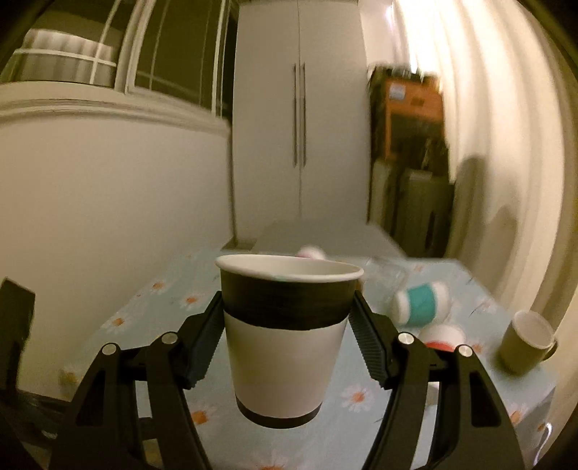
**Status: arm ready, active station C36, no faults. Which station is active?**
Station C36

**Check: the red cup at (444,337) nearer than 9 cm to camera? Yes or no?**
No

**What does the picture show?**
A black gripper holds a cup above a flower-patterned surface, with other cups and tall cabinets behind it.

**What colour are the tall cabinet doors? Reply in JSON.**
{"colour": "white"}

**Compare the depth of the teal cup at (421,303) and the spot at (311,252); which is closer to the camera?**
teal cup

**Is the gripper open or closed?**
Partly open, around a cup

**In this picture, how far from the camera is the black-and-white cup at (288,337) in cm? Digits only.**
7.9

